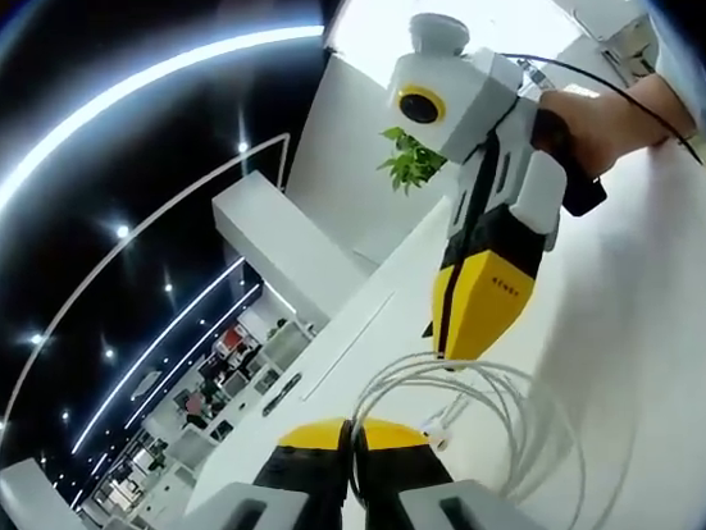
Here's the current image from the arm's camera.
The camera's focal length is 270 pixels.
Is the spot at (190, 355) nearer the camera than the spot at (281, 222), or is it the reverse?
the spot at (281, 222)
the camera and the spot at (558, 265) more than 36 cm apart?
no
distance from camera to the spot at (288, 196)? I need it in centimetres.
418 cm
